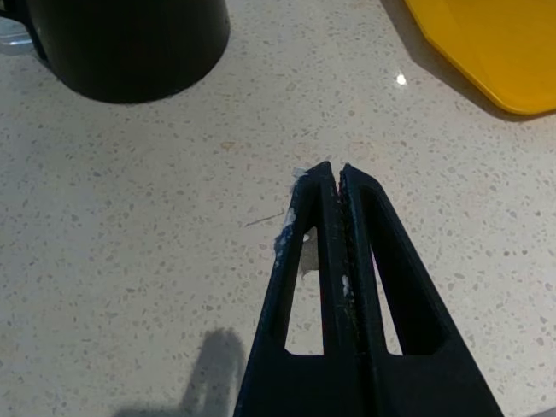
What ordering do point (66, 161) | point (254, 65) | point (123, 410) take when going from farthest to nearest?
point (254, 65) > point (66, 161) > point (123, 410)

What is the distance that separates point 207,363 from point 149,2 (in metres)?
0.206

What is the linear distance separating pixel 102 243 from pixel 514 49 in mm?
319

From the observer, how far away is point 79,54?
0.341 meters

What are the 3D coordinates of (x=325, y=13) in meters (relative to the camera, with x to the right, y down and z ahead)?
(0.036, -0.150, 0.418)

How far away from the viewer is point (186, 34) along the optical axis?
0.349m

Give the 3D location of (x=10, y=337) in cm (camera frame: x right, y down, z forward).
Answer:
(-14.9, 7.1, 30.4)

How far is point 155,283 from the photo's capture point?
0.318m

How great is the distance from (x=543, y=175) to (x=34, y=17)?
335mm

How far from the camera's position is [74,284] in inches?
12.51

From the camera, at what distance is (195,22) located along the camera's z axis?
0.349 metres

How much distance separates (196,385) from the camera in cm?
29.1

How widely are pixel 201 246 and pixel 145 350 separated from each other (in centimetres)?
6.8

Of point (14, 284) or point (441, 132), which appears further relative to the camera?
point (441, 132)

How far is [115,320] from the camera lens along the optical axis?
0.308 m

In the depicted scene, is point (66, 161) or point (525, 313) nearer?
point (525, 313)

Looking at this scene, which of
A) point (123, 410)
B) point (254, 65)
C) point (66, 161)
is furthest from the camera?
point (254, 65)

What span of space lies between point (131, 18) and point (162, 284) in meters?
0.155

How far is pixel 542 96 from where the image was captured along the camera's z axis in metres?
0.377

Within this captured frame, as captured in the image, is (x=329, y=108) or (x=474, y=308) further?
(x=329, y=108)

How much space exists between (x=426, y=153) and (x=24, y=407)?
0.918 ft

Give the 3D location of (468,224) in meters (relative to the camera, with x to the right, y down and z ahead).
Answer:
(0.117, 0.009, 0.334)

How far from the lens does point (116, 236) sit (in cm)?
33.2
